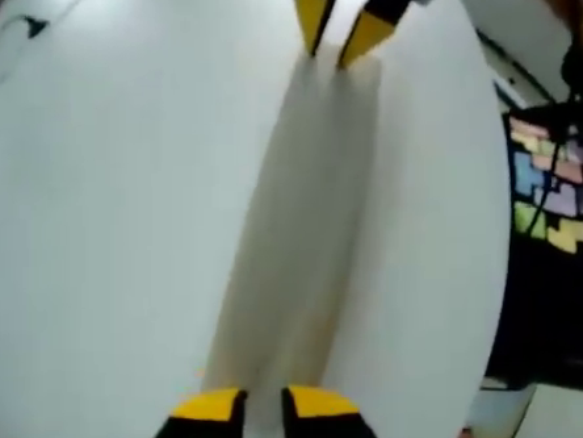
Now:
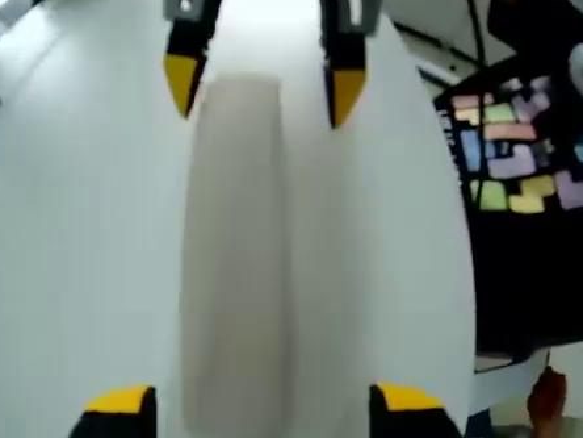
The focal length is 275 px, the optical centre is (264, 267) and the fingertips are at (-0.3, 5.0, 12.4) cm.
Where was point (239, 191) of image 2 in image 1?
[326, 164]
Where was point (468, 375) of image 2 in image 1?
[473, 394]
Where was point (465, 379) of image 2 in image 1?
[470, 397]
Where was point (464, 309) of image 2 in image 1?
[485, 330]
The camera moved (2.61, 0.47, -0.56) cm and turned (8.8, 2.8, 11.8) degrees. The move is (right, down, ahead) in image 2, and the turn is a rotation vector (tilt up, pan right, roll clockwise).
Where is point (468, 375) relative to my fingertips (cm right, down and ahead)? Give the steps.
In image 1: (473, 394)
Lens distortion: too large to triangulate
Estimated depth ≈ 14.5 cm
Right of the camera ≈ 14.5 cm
Down from the camera ≈ 7.7 cm
From the fingertips = (right, down, depth) - fingertips = (14.5, 7.7, 14.5) - (-0.3, 5.0, 12.4) = (14.8, 2.7, 2.1) cm
Between the fingers? no
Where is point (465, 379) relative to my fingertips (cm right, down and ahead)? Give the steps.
In image 1: (470, 397)
Lens distortion: too large to triangulate
Estimated depth ≈ 14.4 cm
Right of the camera ≈ 14.2 cm
Down from the camera ≈ 7.9 cm
From the fingertips = (right, down, depth) - fingertips = (14.2, 7.9, 14.4) - (-0.3, 5.0, 12.4) = (14.5, 2.9, 2.0) cm
Between the fingers? no
